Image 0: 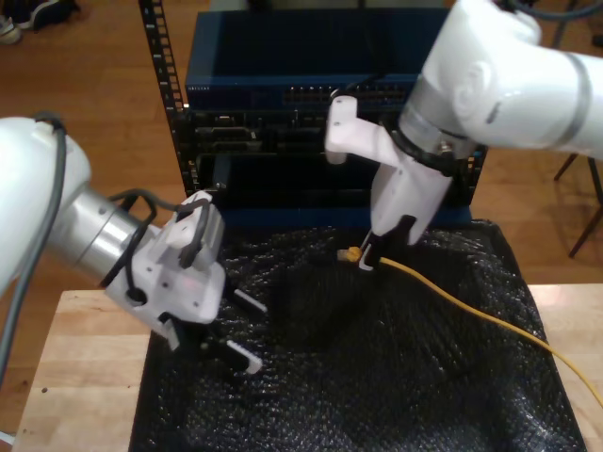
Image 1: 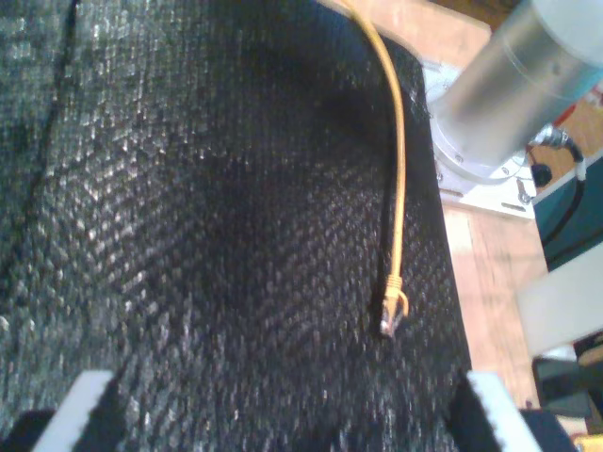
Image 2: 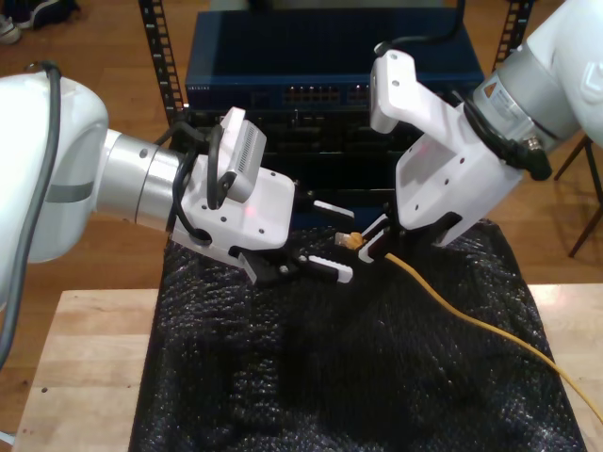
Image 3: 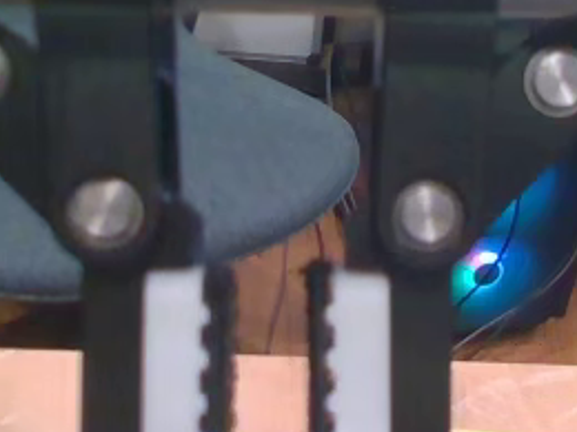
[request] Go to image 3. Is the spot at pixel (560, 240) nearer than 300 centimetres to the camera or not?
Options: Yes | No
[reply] Yes
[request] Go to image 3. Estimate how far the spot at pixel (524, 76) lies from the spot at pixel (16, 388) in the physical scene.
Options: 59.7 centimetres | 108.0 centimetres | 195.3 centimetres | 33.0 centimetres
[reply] 59.7 centimetres
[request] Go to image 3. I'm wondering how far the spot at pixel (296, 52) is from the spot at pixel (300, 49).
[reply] 0.9 centimetres.
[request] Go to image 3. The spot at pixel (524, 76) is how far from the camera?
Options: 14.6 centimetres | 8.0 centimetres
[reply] 14.6 centimetres
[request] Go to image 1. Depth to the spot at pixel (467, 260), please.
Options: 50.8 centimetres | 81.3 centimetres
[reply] 50.8 centimetres
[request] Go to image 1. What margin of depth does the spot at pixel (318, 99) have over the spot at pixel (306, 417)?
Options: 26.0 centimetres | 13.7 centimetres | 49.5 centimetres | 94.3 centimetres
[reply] 13.7 centimetres
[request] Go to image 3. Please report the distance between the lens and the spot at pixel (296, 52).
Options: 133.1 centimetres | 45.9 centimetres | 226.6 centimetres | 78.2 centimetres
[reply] 226.6 centimetres
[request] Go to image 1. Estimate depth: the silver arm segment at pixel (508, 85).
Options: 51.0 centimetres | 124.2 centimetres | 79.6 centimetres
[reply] 51.0 centimetres
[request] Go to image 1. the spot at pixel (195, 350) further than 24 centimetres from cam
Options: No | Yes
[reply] Yes
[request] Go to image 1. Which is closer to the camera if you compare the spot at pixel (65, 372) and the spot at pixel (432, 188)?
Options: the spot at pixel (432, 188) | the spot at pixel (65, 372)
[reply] the spot at pixel (65, 372)
